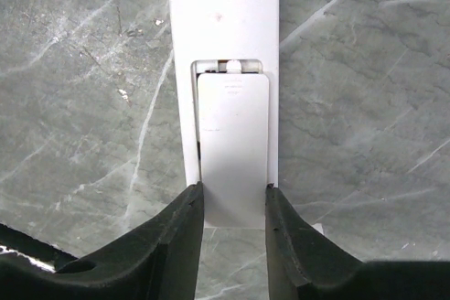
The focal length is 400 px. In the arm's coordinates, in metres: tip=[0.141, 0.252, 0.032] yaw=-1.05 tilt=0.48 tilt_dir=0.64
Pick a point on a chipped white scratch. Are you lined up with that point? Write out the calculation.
Chipped white scratch: pixel (294, 34)
Where the gripper would land: (233, 194)
Offset right in the picture ≈ 0.022 m
Offset up in the picture ≈ 0.056 m
Picture right, in the arm's axes = (cos(yaw), sin(yaw)) = (cos(-1.05), sin(-1.05)) = (0.498, -0.867)
Picture up, in the arm's axes = (-sin(yaw), cos(yaw)) = (0.867, 0.498)
Move = offset right * picture right + offset up * picture up = 0.022 * (0.498, -0.867) + 0.056 * (0.867, 0.498) = (0.060, 0.009) m
Target = tip + move = (0.141, 0.252) + (0.060, 0.009) = (0.201, 0.261) m
Length of the move = sqrt(0.060^2 + 0.009^2) = 0.061 m
Lined up (within 0.02 m)? 0.061 >= 0.02, so no
